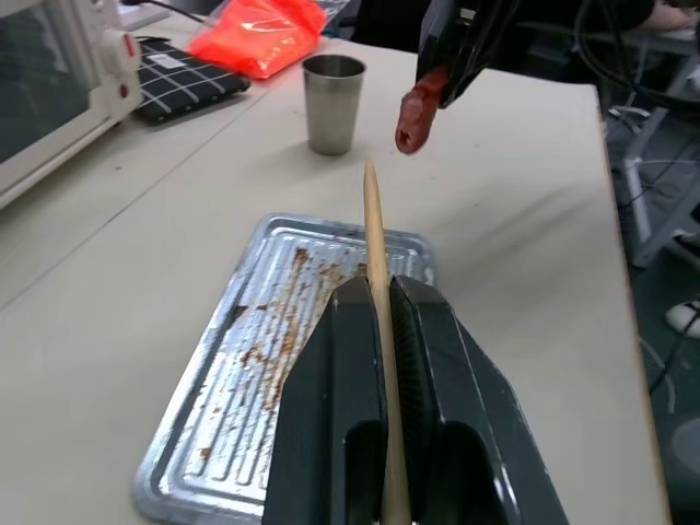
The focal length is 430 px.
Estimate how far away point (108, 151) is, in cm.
42.4
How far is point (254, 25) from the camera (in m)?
0.62
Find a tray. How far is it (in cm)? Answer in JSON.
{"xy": [236, 361], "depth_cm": 24.9}
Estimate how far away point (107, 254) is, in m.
0.32
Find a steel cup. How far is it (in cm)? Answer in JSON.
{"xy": [334, 103], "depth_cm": 41.3}
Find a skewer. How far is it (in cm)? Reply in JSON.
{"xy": [372, 230], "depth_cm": 11.6}
